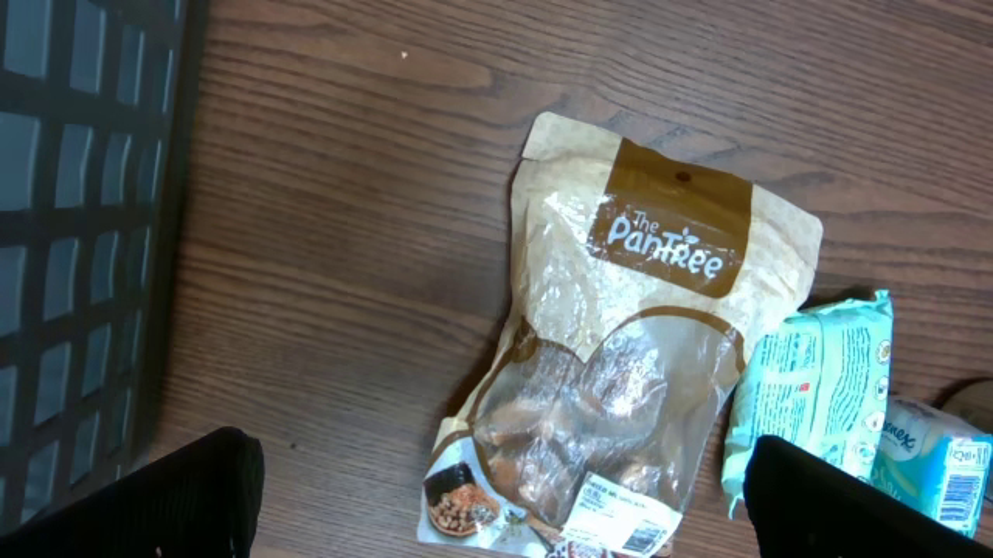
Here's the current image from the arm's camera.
Input: In the image seen by the wrist camera, must the arm shift upward or downward to aim at the white label located at (622,521)?
Output: Down
Input: Are my fingertips within 40 centimetres of the teal packet located at (812,392)?
Output: Yes
Input: With respect to the gripper, is the tan-and-brown snack pouch located at (663,258) located on the left or on the right?
Output: Right
Input: Need the left-right offset of the white label located at (622,521) wrt the fingertips.
Output: 6.2 centimetres right
Input: In gripper-forward terms, how far away is the white label located at (622,521) from the tips?
Output: Roughly 9.9 centimetres
